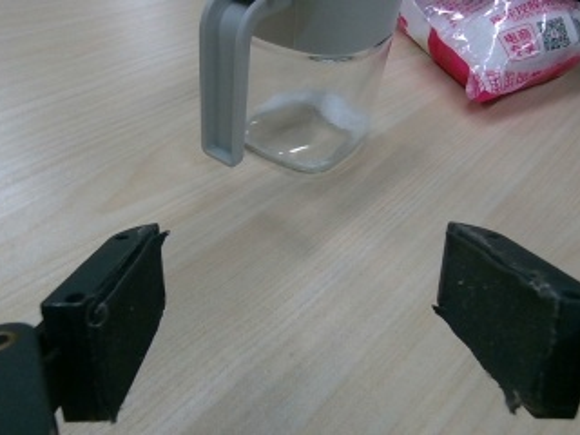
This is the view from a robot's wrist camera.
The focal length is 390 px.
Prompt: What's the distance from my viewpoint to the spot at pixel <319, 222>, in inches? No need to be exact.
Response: 8in.

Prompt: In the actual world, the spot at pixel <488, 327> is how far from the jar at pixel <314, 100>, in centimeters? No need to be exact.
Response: 14cm.

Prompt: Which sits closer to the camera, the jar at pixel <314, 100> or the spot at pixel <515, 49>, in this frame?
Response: The jar at pixel <314, 100>.

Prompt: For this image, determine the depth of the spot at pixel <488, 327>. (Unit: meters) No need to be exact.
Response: 0.08m.

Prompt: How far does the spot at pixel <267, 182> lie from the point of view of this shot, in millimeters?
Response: 213mm.

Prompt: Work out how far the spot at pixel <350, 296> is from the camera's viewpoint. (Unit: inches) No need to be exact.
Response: 7in.

